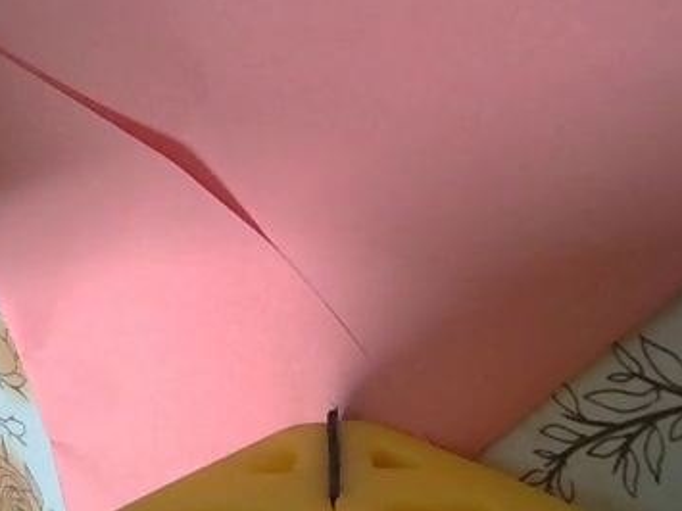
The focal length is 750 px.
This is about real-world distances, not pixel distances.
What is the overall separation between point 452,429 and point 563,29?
45mm

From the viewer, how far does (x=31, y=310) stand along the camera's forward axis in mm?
137

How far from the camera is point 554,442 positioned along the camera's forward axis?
80 millimetres

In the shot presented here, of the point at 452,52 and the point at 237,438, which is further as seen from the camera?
the point at 237,438

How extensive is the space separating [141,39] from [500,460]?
0.072 meters

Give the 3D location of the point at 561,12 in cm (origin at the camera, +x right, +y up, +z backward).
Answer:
(2.0, 2.1, -6.5)

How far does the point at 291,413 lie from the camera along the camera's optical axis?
101 millimetres

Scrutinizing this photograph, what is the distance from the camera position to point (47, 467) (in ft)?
0.501

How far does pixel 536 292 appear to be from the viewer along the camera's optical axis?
7.5 centimetres

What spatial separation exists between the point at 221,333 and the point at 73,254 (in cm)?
3.8

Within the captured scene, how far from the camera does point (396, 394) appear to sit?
9.0cm

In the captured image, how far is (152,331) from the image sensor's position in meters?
0.115

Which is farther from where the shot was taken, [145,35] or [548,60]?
[145,35]

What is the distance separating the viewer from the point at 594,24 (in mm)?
64

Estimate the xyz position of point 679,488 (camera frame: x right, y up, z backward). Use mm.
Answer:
(32, -22, -73)
